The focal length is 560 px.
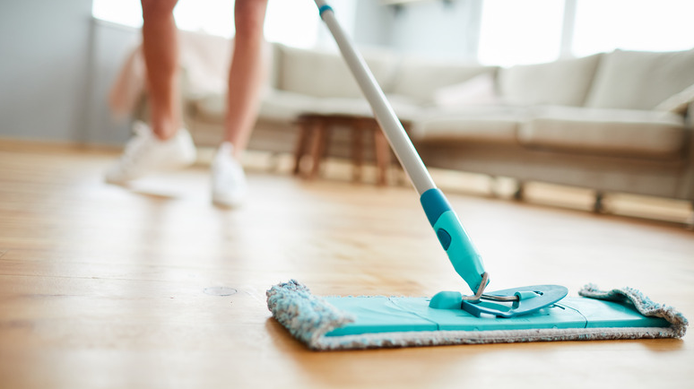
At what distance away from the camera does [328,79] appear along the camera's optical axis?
382 centimetres

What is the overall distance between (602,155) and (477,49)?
3172 millimetres

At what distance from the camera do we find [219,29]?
4.68 m

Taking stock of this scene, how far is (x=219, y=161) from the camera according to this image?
132 centimetres

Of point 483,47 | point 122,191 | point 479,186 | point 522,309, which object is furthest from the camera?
point 483,47

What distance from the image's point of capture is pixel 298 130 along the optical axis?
132 inches

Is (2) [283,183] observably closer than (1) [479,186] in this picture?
Yes

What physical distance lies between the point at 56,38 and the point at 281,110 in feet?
5.34

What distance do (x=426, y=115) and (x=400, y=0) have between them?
296 cm

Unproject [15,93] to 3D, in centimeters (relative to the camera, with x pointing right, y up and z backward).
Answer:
(-203, 62, -346)

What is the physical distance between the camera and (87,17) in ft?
12.3

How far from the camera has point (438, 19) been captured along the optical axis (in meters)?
5.52

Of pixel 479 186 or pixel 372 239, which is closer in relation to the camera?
pixel 372 239

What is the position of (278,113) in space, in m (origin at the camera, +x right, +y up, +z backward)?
(-0.39, 0.46, -3.19)

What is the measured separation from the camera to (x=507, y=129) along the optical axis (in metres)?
2.60

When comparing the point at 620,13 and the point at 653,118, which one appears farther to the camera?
the point at 620,13

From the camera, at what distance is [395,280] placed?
680mm

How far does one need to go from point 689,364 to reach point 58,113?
12.9ft

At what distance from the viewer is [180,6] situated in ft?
14.2

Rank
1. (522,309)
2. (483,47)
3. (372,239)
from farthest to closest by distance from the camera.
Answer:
(483,47), (372,239), (522,309)

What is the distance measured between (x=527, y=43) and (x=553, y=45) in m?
0.33

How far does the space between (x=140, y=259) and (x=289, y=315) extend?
0.28 m

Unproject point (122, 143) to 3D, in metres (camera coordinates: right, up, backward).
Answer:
(-1.60, 0.36, -4.03)
